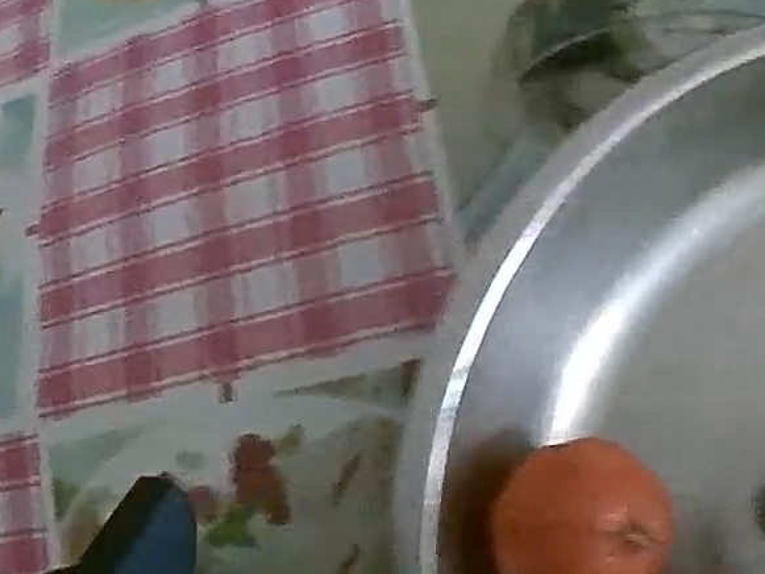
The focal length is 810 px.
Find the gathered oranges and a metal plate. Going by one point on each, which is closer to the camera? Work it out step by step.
Gathered oranges: at (581, 529), depth ~ 13.9 cm
Metal plate: at (748, 102), depth ~ 17.1 cm
Comparison: 13.9 < 17.1
Closer: gathered oranges
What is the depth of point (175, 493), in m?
0.10
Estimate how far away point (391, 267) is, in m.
0.20
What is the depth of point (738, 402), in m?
0.17
